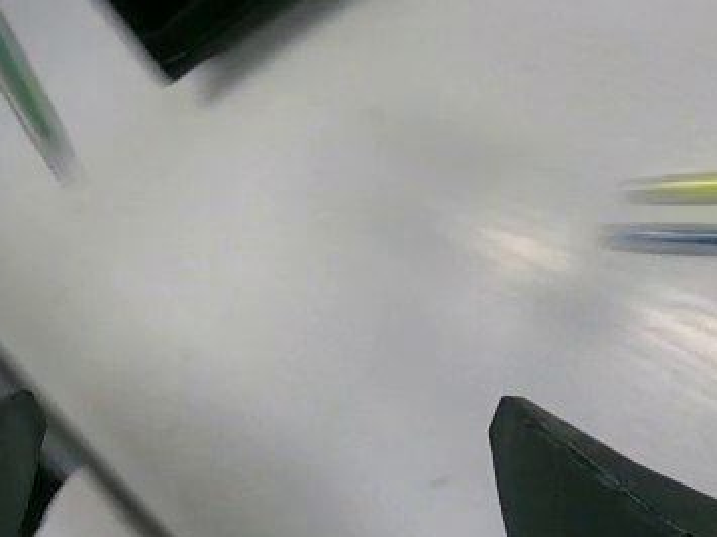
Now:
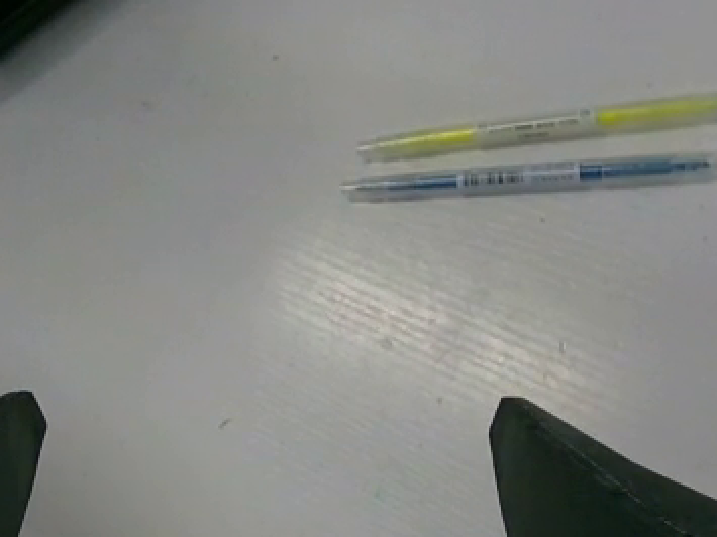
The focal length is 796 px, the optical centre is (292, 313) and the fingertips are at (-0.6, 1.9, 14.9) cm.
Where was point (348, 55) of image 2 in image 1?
[623, 68]
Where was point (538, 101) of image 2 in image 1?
out of view
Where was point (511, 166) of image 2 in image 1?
out of view
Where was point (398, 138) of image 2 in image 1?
[680, 179]
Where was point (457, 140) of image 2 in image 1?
out of view
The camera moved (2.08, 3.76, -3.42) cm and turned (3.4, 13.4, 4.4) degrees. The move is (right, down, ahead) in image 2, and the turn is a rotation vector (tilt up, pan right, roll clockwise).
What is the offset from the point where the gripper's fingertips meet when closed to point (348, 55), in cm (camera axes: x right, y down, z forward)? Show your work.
In image 1: (623, 68)
Lens distortion: small
Corrected for the turn = (623, 68) rotated by (-3.4, -13.4, -4.4) degrees = (401, 117)
Disparity in y = 117 − 55 = 62 px
Pixels from centre = 117 − 313 = -196 px
Depth = (focal length × move down − pixels from centre × move ahead) ÷ disparity = (796 × 3.76 − (-196) × (-3.42)) ÷ 62 = (2992.96 − 670.32) ÷ 62 = 2322.64 ÷ 62 = 37.5 cm
Right of the camera = (x − centre x) × depth ÷ focal length = (348 − 292) × 37.5 ÷ 796 = 2.6 cm
Down from the camera = (y − centre y) × depth ÷ focal length = (55 − 313) × 37.5 ÷ 796 = -12.2 cm
Offset = (right, down, depth) − fingertips = (2.6, -12.2, 37.5) − (-0.6, 1.9, 14.9) = (3.2, -14.1, 22.6) cm
Would closing now pinch that exact spot? no
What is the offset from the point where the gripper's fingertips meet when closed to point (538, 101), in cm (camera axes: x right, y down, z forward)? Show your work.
In image 1: out of view, so can't triangulate
Depth by eye ≈ 32.4 cm
Right of the camera = (x − centre x) × depth ÷ focal length = (538 − 292) × 32.4 ÷ 796 = 10.0 cm
Down from the camera = (y − centre y) × depth ÷ focal length = (101 − 313) × 32.4 ÷ 796 = -8.6 cm
Offset = (right, down, depth) − fingertips = (10.0, -8.6, 32.4) − (-0.6, 1.9, 14.9) = (10.6, -10.5, 17.5) cm
Would closing now pinch that exact spot? no
